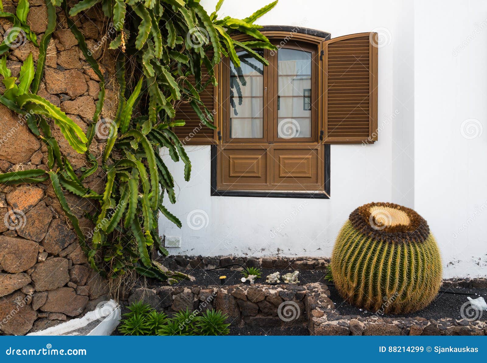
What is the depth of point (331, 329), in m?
2.83
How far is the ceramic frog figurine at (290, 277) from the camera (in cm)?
377.1
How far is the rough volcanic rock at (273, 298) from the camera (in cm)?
343.9
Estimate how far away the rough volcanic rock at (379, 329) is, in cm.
283.4
